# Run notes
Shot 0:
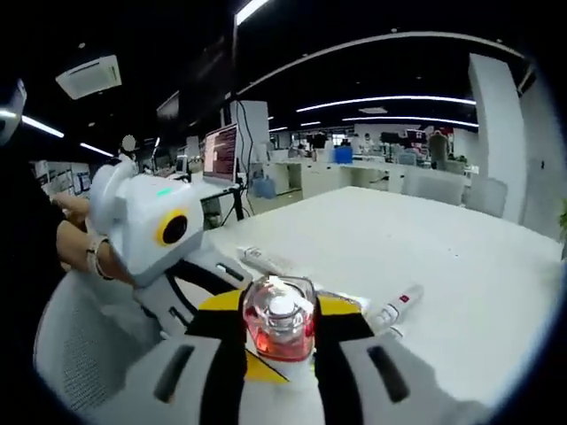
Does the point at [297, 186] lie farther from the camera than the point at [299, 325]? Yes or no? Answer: Yes.
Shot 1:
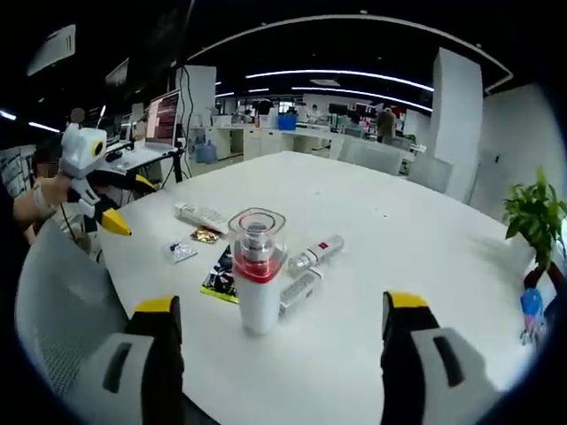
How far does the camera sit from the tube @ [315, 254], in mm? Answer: 307 mm.
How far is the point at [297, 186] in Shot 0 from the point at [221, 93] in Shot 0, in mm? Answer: 3653 mm.
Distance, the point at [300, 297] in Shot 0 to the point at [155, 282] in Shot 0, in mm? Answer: 106 mm.
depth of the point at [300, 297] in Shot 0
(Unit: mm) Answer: 93 mm.
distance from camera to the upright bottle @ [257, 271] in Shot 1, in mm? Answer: 142 mm.
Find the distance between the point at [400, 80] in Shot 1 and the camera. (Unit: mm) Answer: 2848 mm.
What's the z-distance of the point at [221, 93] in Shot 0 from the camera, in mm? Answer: 466 mm.
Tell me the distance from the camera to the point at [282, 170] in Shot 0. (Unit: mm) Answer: 3821 mm.
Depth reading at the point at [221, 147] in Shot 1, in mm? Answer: 3523 mm.
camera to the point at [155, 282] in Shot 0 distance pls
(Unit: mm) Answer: 109 mm.
